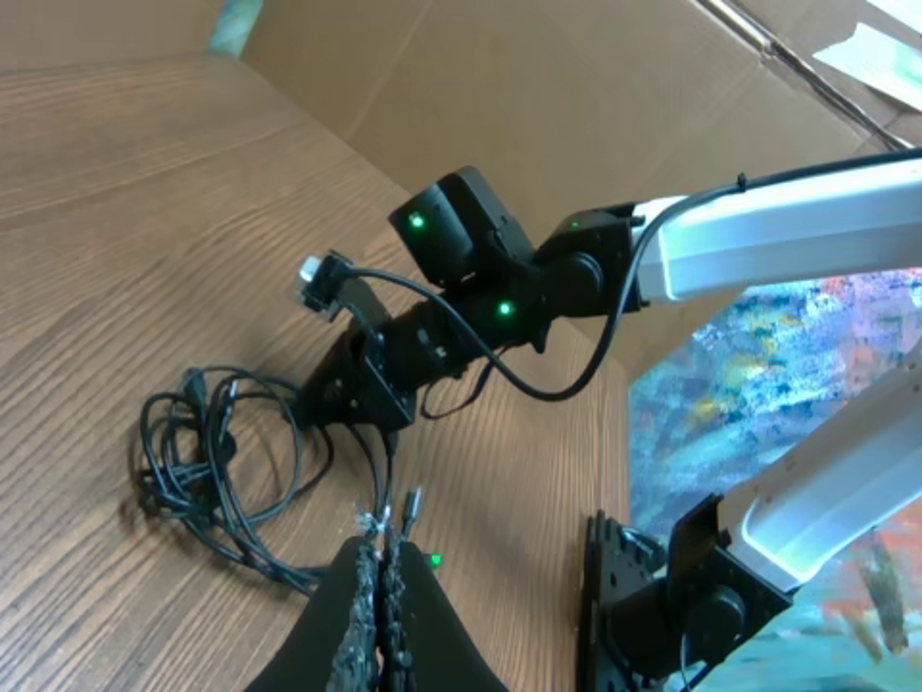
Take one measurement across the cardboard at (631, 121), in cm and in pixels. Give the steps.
Actual size ≈ 70.2 cm
Opposite edges: (319, 121), (846, 121)
Apparent size = 846 − 319 = 527 px
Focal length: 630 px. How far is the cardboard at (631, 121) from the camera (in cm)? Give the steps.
Distance = focal length × actual size / apparent size = 630 × 70.2 / 527 = 83.9 cm
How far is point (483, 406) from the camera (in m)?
0.683
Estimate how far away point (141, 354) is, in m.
0.472
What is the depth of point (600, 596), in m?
0.539
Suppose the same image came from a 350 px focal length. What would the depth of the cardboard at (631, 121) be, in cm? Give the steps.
Distance = focal length × actual size / apparent size = 350 × 70.2 / 527 = 46.6 cm
